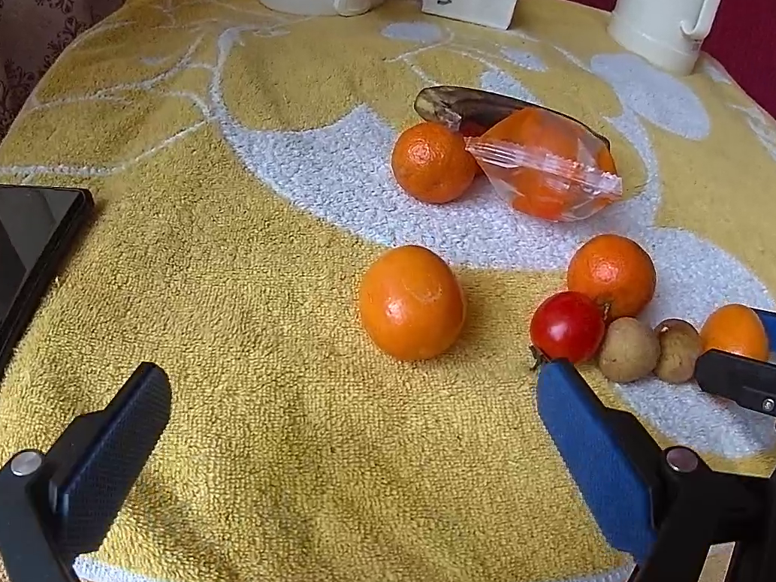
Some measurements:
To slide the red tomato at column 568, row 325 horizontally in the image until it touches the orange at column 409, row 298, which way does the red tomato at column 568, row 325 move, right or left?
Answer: Left
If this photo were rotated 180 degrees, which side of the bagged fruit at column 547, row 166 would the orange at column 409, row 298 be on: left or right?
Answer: Right
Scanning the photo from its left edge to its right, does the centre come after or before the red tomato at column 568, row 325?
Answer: Before
